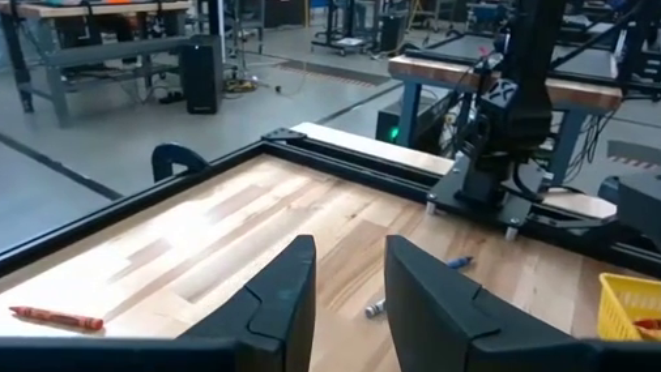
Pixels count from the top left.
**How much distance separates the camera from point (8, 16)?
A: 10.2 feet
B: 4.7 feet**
A

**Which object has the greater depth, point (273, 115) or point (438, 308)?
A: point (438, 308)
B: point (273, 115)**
B

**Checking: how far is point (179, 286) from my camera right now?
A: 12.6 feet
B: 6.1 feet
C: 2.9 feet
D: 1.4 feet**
D

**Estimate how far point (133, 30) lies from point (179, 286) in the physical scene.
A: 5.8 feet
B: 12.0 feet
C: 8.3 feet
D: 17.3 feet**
B

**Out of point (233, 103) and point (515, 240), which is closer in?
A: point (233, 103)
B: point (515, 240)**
B

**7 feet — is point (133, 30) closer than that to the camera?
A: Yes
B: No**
B

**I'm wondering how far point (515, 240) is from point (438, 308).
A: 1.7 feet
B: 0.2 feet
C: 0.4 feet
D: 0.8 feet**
A

